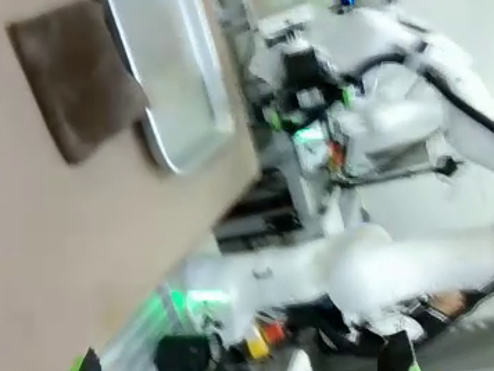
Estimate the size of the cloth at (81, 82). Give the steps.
True size ≈ 16.2 cm
Opposite edges: (47, 12), (109, 140)
Size in the image = √((109 − 47)² + (140 − 12)²) = 142 px
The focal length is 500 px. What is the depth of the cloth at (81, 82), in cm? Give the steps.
Distance = focal length × true size ÷ size in the image = 500 × 16.2 ÷ 142 = 57.0 cm
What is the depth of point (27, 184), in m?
0.465
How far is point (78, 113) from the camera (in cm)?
53.2
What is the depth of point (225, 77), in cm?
93.8
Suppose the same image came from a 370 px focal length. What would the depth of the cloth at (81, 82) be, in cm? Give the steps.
Distance = focal length × true size ÷ size in the image = 370 × 16.2 ÷ 142 = 42.2 cm
